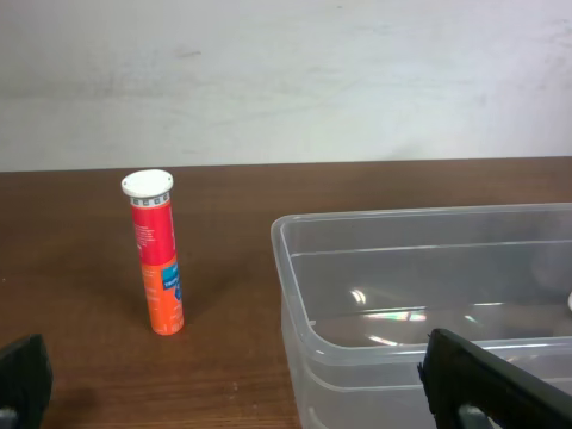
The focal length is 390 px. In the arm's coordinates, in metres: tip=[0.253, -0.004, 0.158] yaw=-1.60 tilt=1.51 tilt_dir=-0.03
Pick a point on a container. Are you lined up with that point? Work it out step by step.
Container: pixel (397, 273)
Spot straight below the gripper: below the picture
Gap right in the picture: about 0.130 m
Gap up in the picture: about 0.191 m
Picture right, in the arm's axes = (cos(yaw), sin(yaw)) = (cos(-1.60), sin(-1.60)) = (-0.029, -1.000)
Picture up, in the arm's axes = (-sin(yaw), cos(yaw)) = (1.000, -0.029)
Move = gap right * picture right + gap up * picture up = 0.130 * (-0.029, -1.000) + 0.191 * (1.000, -0.029) = (0.187, -0.136) m
Target = tip + move = (0.253, -0.004) + (0.187, -0.136) = (0.440, -0.140) m
Distance to move = sqrt(0.187^2 + (-0.136)^2) = 0.231 m
Lined up (within 0.02 m)? 0.231 >= 0.02, so no
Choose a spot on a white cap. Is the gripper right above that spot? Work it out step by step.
White cap: pixel (145, 184)
Spot straight below the gripper: below the picture
Gap right in the picture: about -0.064 m
Gap up in the picture: about 0.173 m
Picture right, in the arm's axes = (cos(yaw), sin(yaw)) = (cos(-1.60), sin(-1.60)) = (-0.029, -1.000)
Picture up, in the arm's axes = (-sin(yaw), cos(yaw)) = (1.000, -0.029)
Move = gap right * picture right + gap up * picture up = -0.064 * (-0.029, -1.000) + 0.173 * (1.000, -0.029) = (0.175, 0.059) m
Target = tip + move = (0.253, -0.004) + (0.175, 0.059) = (0.428, 0.055) m
Distance to move = sqrt(0.175^2 + 0.059^2) = 0.185 m
Lined up (within 0.02 m)? 0.185 >= 0.02, so no
